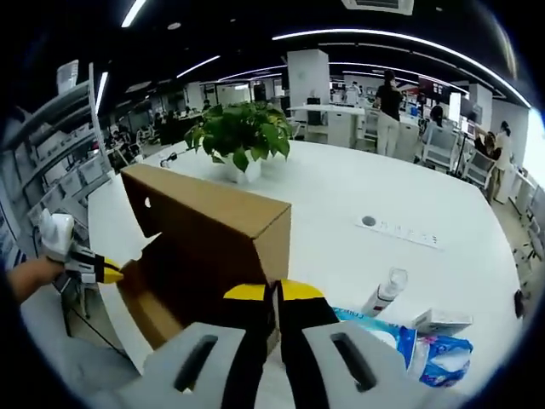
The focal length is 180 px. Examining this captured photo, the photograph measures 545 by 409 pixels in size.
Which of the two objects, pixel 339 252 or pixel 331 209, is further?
pixel 331 209

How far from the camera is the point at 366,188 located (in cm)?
56.1

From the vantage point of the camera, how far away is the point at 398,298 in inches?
9.53

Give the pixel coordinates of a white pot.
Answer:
(248, 173)

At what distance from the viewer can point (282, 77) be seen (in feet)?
16.15

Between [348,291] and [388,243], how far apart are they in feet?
0.56

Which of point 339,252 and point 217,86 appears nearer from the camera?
point 339,252

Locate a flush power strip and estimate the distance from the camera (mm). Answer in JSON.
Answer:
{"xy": [399, 231], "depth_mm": 382}

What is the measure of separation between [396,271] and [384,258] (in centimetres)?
17.4

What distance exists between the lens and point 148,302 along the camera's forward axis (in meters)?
0.27

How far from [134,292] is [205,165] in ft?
2.33

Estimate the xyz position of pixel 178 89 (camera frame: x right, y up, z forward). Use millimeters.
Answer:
(-3343, 3919, 4764)

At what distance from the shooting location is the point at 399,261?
1.020 ft

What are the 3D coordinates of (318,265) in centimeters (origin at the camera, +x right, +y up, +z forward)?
(9.1, -13.1, 34.3)

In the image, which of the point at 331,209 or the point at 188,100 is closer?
the point at 331,209

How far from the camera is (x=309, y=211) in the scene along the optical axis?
0.49 meters

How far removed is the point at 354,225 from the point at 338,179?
25.0cm

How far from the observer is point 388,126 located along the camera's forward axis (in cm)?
202.4

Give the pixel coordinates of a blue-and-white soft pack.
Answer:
[418,345]

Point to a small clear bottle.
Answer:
[382,290]

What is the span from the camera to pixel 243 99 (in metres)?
5.63
